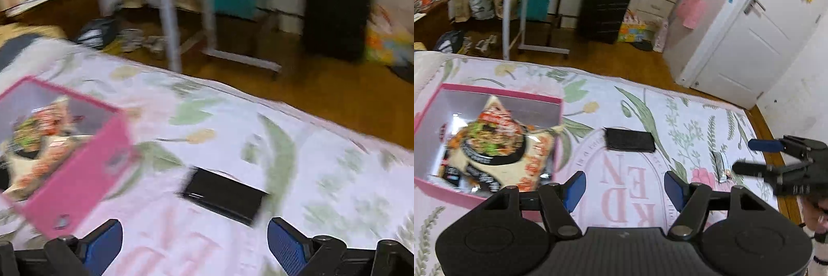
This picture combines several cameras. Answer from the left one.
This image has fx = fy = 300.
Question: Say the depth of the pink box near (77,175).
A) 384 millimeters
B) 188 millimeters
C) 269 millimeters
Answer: A

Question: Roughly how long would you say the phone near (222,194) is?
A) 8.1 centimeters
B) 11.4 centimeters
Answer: B

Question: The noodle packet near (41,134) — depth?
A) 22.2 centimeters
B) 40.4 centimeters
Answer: B

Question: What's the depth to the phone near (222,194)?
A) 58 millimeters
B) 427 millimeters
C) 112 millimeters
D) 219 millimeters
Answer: B

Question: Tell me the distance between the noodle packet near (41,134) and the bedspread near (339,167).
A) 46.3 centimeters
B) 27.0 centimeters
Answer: A

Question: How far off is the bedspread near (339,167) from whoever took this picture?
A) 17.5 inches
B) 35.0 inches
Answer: A

